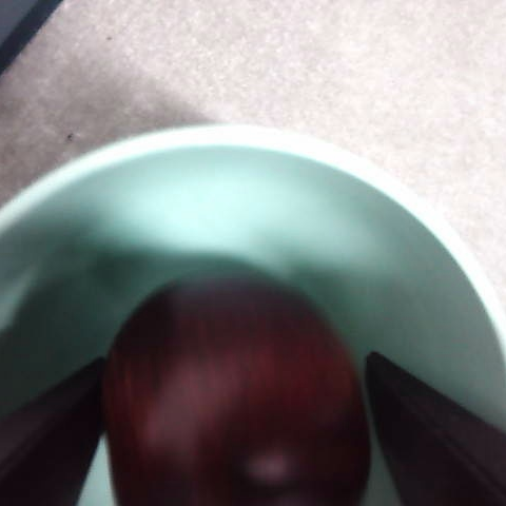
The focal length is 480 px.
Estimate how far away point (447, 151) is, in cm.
16.9
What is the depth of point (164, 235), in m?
0.14
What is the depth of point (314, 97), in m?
0.16
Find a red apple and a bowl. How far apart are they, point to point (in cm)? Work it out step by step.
Red apple: at (233, 405), depth ≈ 8.1 cm
Bowl: at (153, 210), depth ≈ 13.2 cm
Difference in the image plane ≈ 4.4 cm
Depth difference = 13.2 − 8.1 = 5.1 cm
Straight-line distance = √(difference in the image plane² + depth difference²) = √(4.4² + 5.1²) = 6.7 cm
